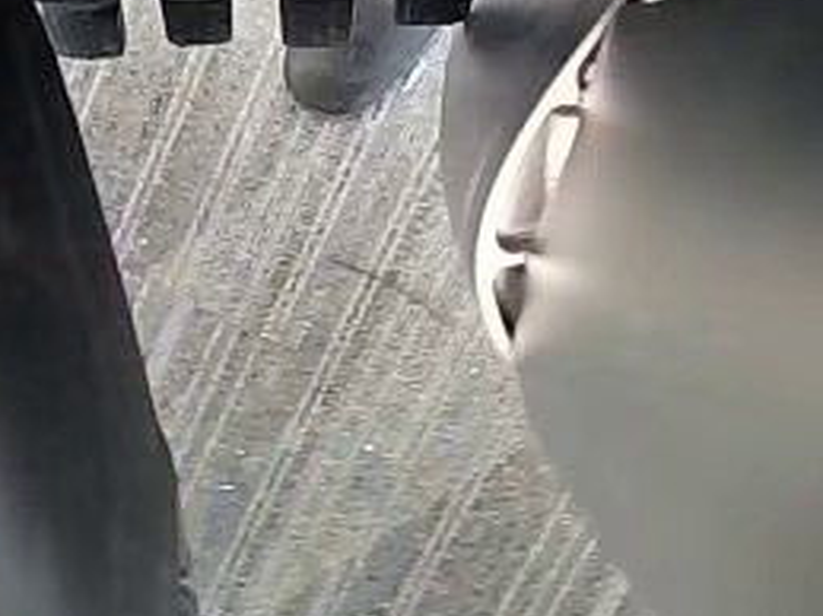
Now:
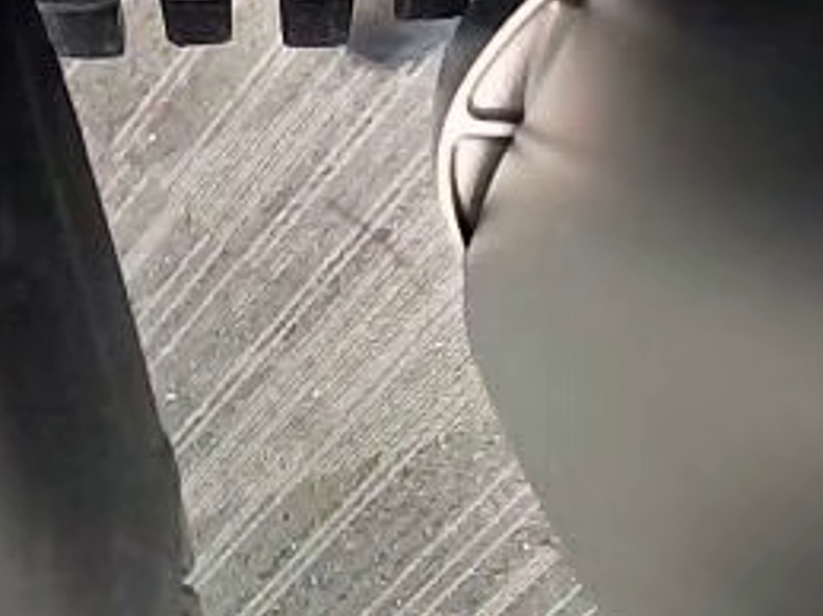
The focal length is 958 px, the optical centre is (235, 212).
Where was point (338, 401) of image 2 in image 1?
[392, 451]
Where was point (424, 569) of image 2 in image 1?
[521, 596]
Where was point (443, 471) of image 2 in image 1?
[514, 494]
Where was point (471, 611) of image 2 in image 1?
out of view
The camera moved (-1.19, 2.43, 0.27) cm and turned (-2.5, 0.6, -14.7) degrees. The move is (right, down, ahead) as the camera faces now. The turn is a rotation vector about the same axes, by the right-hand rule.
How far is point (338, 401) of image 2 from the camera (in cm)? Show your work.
In image 1: (392, 451)
Lens distortion: small
Corrected for the turn = (392, 451) rotated by (2.5, -0.6, 14.7) degrees = (321, 437)
Shift in y = 437 - 401 = 36 px
Pixels from centre = 437 - 212 = 225 px
Depth = (focal length · move down - pixels from centre · move ahead) / shift = (958 · 2.43 - 225 · 0.27) / 36 = (2327.94 - 60.75) / 36 = 2267.19 / 36 = 63.0 cm
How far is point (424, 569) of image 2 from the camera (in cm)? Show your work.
In image 1: (521, 596)
Lens distortion: small
Corrected for the turn = (521, 596) rotated by (2.5, -0.6, 14.7) degrees = (406, 605)
Shift in y = 605 - 569 = 36 px
Pixels from centre = 605 - 212 = 393 px
Depth = (focal length · move down - pixels from centre · move ahead) / shift = (958 · 2.43 - 393 · 0.27) / 36 = (2327.94 - 106.11) / 36 = 2221.83 / 36 = 61.7 cm
